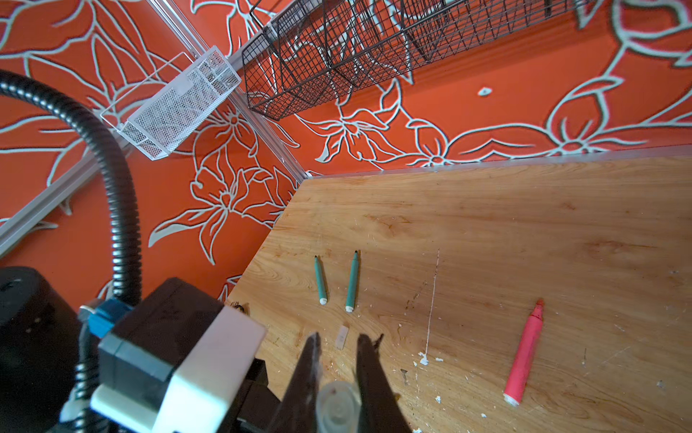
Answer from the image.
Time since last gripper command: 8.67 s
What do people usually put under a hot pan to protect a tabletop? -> A trivet
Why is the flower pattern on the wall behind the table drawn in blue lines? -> The flower pattern's lines are whitish grey, not blue.
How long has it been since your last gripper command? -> 8.67 s
Say whether the pink pen at x=525, y=352 sits closer to the lens than point x=582, y=167 does. -> yes
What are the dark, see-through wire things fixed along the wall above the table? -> Black wire mesh baskets
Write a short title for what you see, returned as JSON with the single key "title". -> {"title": "Pens on a Wooden Table by a Floral Wall"}
